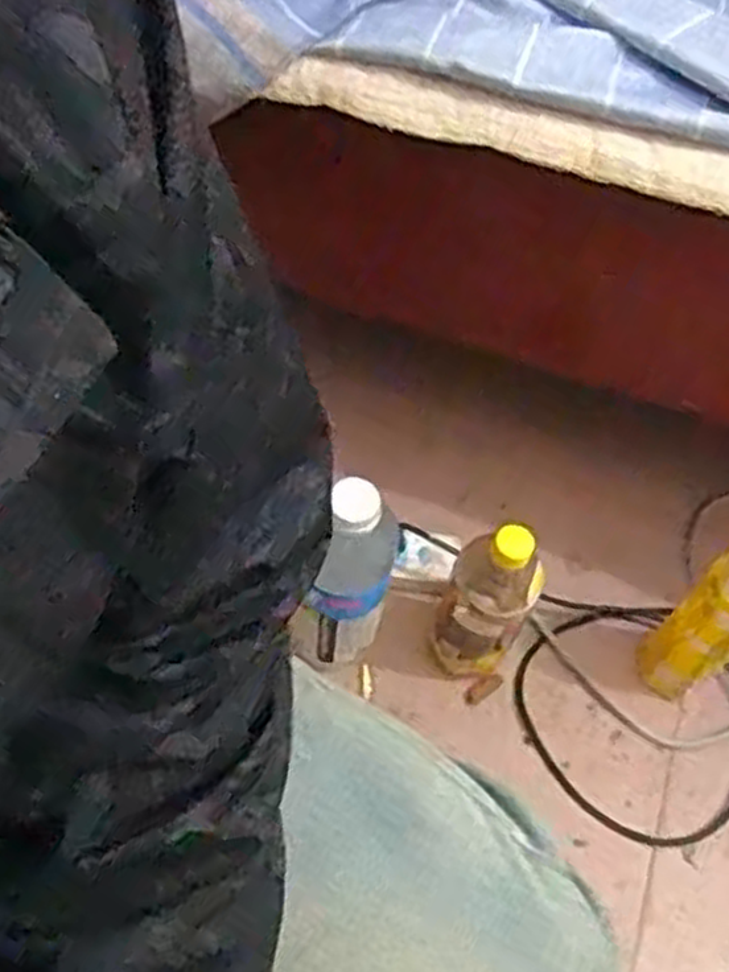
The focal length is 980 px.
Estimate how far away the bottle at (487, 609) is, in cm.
82.4
